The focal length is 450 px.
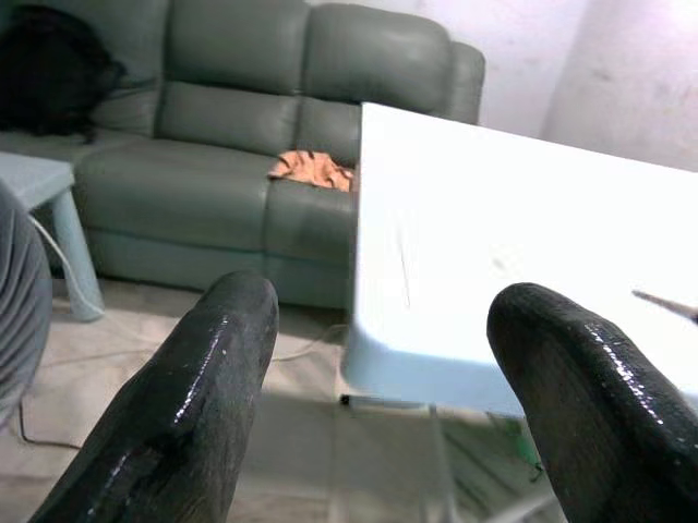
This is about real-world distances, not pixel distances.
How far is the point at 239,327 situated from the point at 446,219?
38.2 cm

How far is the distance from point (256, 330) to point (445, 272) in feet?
0.882

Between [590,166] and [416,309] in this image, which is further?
[590,166]

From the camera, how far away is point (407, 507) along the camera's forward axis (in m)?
0.959

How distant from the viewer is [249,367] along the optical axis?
0.262 feet

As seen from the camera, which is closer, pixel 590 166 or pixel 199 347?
pixel 199 347

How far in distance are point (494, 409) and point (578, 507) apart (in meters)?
0.200

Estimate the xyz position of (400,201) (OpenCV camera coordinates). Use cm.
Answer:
(4.9, -6.0, 46.4)

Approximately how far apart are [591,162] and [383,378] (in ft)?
2.497

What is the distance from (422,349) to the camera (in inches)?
9.93

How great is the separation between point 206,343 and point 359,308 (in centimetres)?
21.6

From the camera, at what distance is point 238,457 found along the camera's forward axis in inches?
3.04

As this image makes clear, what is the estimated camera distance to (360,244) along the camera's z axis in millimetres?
360

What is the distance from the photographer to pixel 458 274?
0.340 meters

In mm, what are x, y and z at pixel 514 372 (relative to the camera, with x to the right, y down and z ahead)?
(33, 24, 93)

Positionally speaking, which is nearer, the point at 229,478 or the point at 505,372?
the point at 229,478

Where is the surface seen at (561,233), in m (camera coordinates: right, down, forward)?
(0.215, -0.026, 0.461)

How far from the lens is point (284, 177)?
1.299 meters

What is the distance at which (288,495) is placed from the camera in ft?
3.084

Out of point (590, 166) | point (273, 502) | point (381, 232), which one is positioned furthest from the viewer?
point (273, 502)

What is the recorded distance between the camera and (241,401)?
0.250 ft

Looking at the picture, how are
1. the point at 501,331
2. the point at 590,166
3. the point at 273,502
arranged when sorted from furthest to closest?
the point at 273,502 → the point at 590,166 → the point at 501,331

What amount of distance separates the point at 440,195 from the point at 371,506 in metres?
0.749
